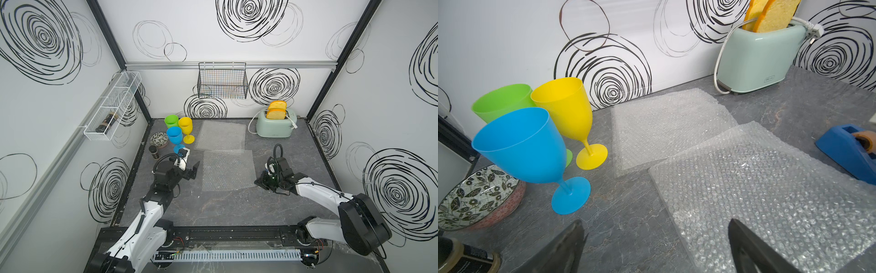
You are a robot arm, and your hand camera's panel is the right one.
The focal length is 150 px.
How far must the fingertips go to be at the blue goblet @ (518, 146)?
approximately 6.8 inches
